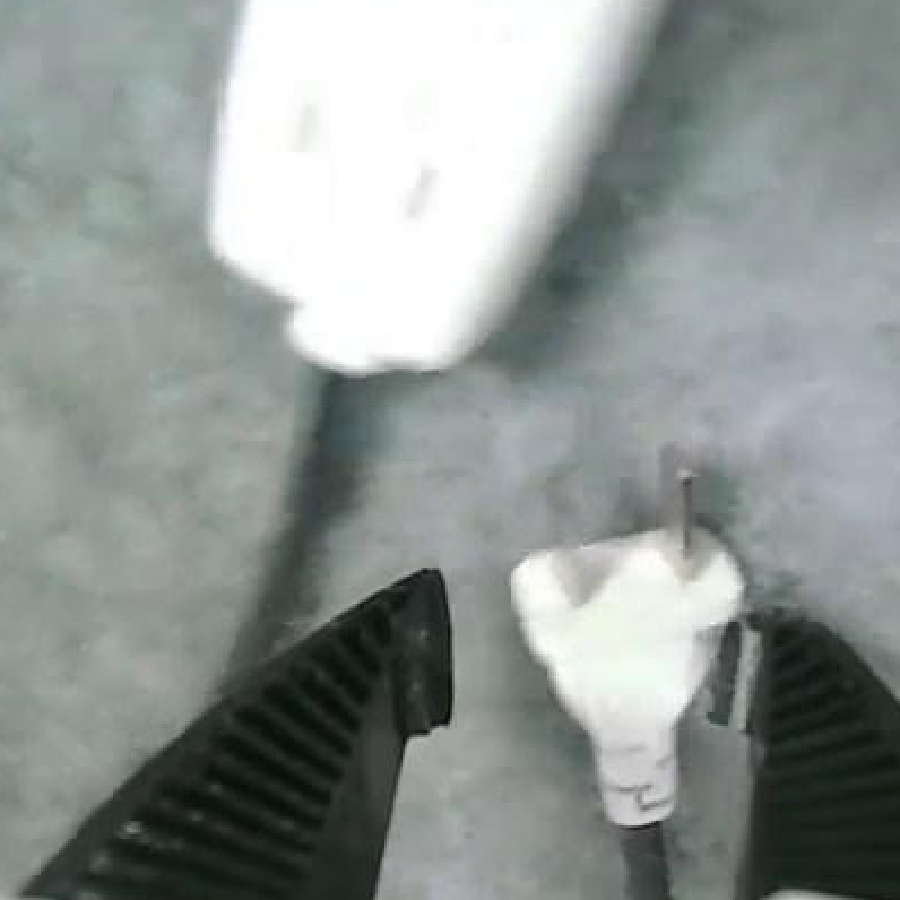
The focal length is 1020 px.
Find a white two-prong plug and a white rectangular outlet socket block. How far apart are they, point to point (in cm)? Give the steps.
White two-prong plug: at (625, 616), depth: about 11.3 cm
White rectangular outlet socket block: at (437, 50), depth: about 8.5 cm
Gap across the image: about 5.5 cm
Depth gap = 11.3 - 8.5 = 2.8 cm
Distance = sqrt(gap across the image^2 + depth gap^2) = sqrt(5.5^2 + 2.8^2) = 6.2 cm
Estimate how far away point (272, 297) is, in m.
0.123
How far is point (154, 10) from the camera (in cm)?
11.1
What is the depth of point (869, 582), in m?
0.114
